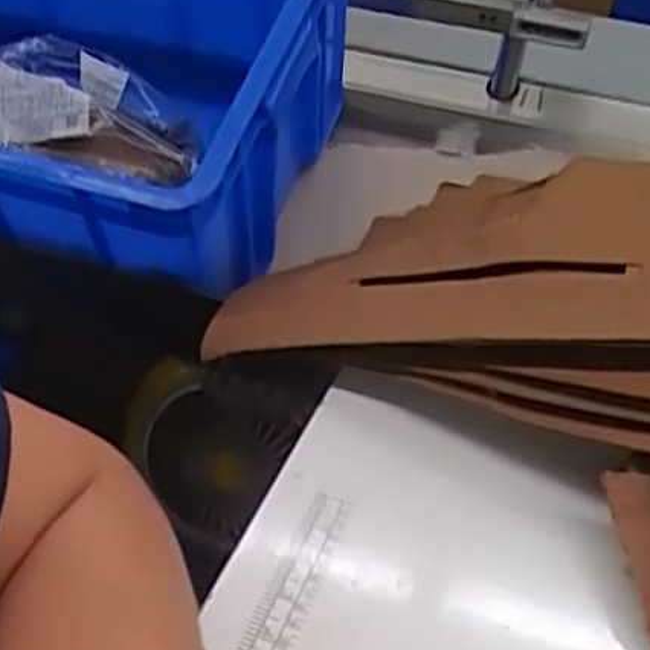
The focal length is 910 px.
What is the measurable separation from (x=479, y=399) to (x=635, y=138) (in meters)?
0.469

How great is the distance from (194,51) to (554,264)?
1.469ft

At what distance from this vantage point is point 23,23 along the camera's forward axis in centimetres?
94.0

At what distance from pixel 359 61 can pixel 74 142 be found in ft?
1.157

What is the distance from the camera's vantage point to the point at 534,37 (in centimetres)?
83.1

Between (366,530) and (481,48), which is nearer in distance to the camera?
(366,530)

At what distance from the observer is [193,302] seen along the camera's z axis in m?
0.660

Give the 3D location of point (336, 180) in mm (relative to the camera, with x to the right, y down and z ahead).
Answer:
(10, -133, 855)

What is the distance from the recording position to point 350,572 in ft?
1.702

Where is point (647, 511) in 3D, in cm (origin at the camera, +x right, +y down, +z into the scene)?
(15.9, 9.2, 45.7)

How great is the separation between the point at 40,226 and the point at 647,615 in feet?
1.547

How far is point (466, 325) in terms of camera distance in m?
0.557

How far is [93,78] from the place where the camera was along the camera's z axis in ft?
2.506

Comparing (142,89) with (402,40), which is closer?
(142,89)

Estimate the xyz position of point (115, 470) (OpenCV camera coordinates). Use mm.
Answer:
(-84, 58, 359)

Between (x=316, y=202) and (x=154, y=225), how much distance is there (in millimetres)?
284

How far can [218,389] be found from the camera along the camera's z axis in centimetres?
82.8

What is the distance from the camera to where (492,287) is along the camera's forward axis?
0.553m

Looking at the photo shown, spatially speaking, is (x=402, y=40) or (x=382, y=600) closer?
(x=382, y=600)

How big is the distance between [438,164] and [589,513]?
438 mm

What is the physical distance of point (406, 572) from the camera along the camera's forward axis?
50.9cm

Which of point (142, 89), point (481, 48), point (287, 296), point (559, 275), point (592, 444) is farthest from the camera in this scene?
point (481, 48)

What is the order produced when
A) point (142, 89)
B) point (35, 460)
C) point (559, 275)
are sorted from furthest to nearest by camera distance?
1. point (142, 89)
2. point (559, 275)
3. point (35, 460)
